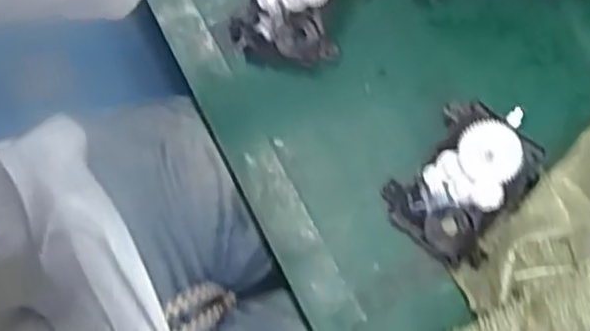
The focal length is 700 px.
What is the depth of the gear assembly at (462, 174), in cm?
48.2
